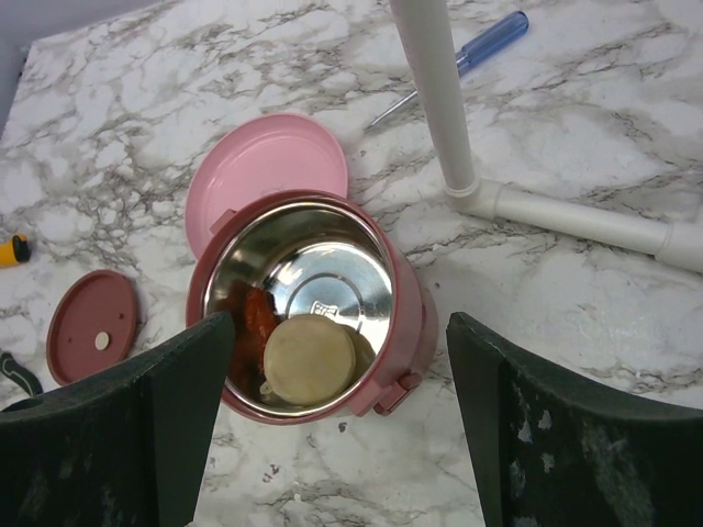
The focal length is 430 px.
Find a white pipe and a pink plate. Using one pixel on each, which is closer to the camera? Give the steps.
White pipe: at (421, 19), depth: about 19.7 cm
Pink plate: at (277, 153), depth: about 49.2 cm
Depths: 19.7 < 49.2
Answer: white pipe
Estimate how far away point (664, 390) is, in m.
0.318
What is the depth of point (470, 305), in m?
0.383
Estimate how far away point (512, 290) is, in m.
0.374
